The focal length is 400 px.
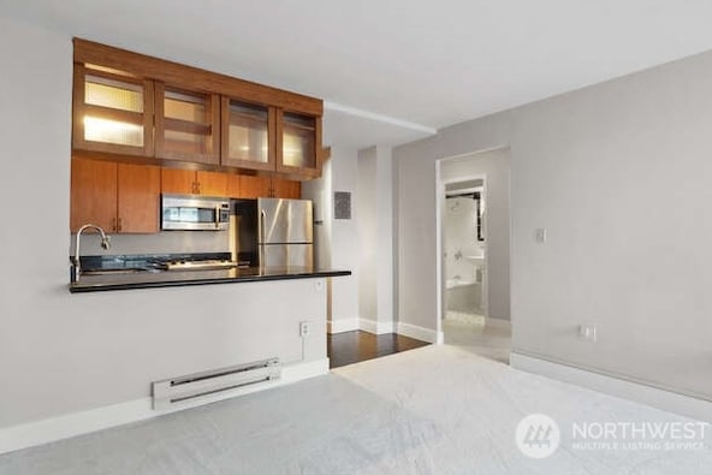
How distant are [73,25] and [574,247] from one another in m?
3.78

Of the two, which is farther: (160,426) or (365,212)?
(365,212)

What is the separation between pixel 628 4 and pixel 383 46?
4.34 feet

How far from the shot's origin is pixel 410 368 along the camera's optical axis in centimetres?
364

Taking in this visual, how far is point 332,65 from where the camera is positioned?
283cm

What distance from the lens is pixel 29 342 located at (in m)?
2.32

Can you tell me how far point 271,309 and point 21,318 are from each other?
5.12 ft

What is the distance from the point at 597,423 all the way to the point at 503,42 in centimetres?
246

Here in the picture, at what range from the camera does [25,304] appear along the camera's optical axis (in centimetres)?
232

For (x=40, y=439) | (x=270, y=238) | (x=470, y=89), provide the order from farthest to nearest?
(x=270, y=238)
(x=470, y=89)
(x=40, y=439)

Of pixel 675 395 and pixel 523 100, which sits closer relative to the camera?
pixel 675 395

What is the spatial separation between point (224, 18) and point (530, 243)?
2.96 m

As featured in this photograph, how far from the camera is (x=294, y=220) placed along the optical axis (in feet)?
16.4

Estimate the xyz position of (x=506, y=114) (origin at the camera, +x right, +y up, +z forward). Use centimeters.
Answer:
(143, 116, 378)

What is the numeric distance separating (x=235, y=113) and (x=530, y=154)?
8.39 ft

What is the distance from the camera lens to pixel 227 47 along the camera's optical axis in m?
2.57

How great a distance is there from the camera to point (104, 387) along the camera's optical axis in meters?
2.53

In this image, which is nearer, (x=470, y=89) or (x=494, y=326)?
(x=470, y=89)

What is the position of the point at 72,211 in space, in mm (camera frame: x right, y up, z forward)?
(-2763, 259, 3930)

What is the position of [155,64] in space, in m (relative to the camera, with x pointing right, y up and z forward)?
(-1.35, 1.17, 2.71)

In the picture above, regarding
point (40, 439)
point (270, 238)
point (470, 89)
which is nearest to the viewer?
point (40, 439)

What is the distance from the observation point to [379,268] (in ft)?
16.6

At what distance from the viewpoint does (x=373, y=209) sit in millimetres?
5102
